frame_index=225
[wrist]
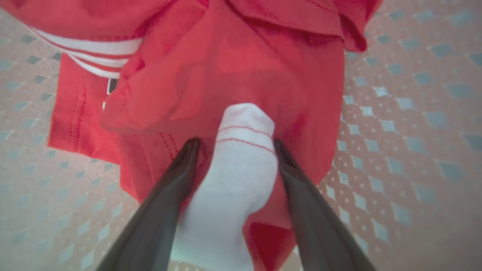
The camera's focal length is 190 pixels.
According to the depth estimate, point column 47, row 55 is 4.8in from the camera.
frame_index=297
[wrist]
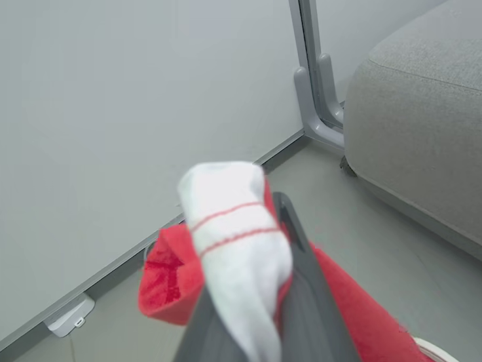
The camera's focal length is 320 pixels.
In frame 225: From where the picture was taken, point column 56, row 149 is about 5.1in away.
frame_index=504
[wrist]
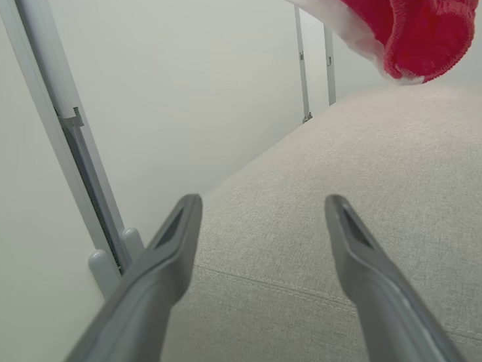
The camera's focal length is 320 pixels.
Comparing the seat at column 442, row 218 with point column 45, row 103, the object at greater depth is point column 45, row 103.
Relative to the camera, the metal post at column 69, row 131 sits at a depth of 23.2in.
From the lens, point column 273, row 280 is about 12.6in away.
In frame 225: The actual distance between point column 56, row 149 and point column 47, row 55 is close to 2.7in.
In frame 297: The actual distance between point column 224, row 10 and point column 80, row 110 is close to 12.3in.
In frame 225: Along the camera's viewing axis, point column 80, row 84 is 5.4in out.
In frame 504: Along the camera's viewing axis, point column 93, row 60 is 23.9in out.
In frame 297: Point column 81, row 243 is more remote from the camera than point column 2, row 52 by 7.4in.
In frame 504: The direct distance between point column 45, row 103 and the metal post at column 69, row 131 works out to 2.4in.
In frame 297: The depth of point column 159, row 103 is 24.0in.
